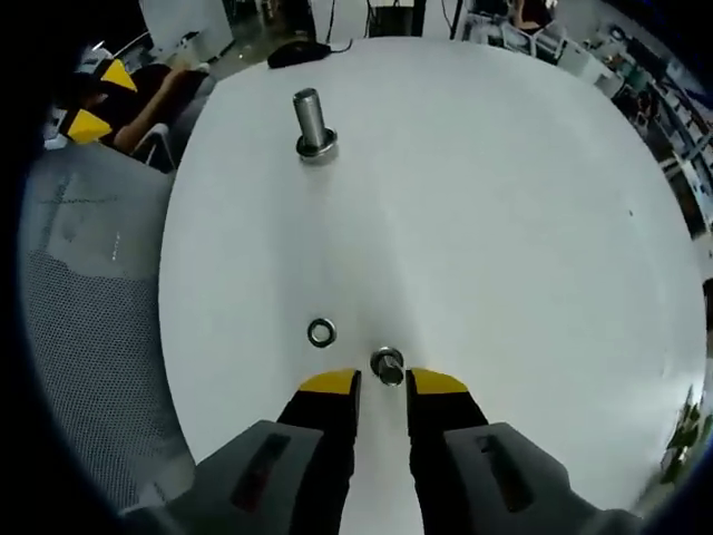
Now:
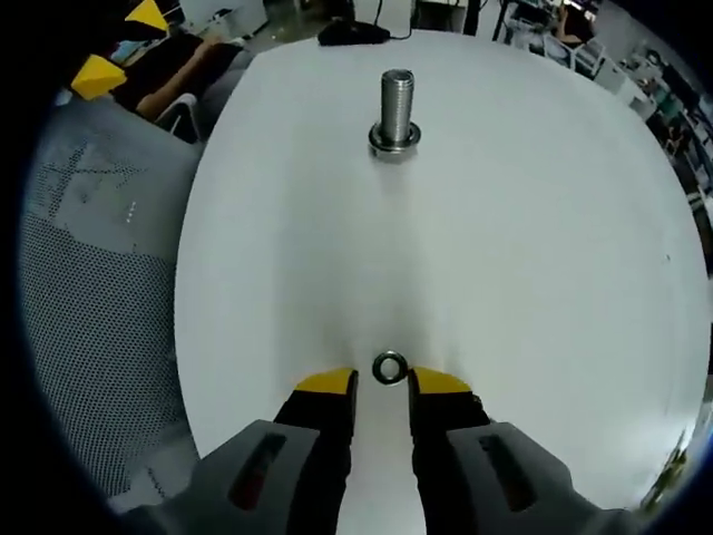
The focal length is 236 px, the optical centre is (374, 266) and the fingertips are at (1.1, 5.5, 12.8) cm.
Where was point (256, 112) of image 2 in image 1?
[216, 137]
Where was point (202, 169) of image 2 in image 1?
[175, 194]
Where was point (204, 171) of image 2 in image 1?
[176, 195]
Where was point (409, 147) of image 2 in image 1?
[328, 150]
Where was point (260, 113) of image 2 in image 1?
[219, 138]
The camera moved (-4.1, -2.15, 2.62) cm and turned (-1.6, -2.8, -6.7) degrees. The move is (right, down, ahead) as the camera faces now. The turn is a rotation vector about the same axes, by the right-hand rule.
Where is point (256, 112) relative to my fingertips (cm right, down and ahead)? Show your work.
Match in image 1: (216, 137)
Lens distortion: too large to triangulate
Estimated depth ≈ 19.0 cm
Right of the camera ≈ -12.7 cm
Down from the camera ≈ -16.7 cm
From the fingertips = (right, down, depth) - fingertips = (-12.7, -16.7, 19.0) - (1.1, 5.5, 12.8) = (-13.8, -22.2, 6.2) cm
Between the fingers? no
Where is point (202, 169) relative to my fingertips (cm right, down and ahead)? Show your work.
Match in image 1: (175, 194)
Lens distortion: too large to triangulate
Estimated depth ≈ 17.1 cm
Right of the camera ≈ -17.0 cm
Down from the camera ≈ -9.5 cm
From the fingertips = (right, down, depth) - fingertips = (-17.0, -9.5, 17.1) - (1.1, 5.5, 12.8) = (-18.1, -15.0, 4.3) cm
Between the fingers? no
